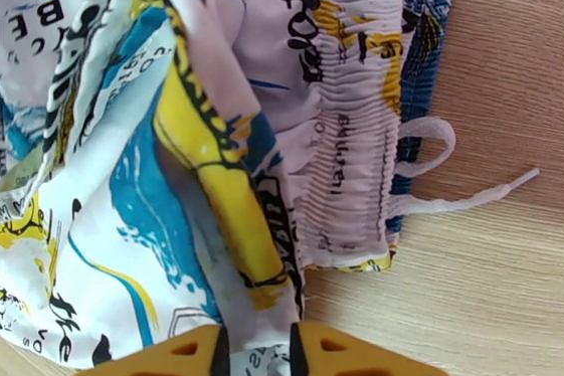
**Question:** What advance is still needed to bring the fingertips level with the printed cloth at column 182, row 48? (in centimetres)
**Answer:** 2.1 centimetres.

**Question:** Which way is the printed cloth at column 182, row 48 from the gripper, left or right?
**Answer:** Left.

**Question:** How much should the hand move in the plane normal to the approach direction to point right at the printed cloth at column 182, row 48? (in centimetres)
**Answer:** 1.6 centimetres to the left and 6.2 centimetres up.

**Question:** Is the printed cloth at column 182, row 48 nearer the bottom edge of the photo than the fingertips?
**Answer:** No.

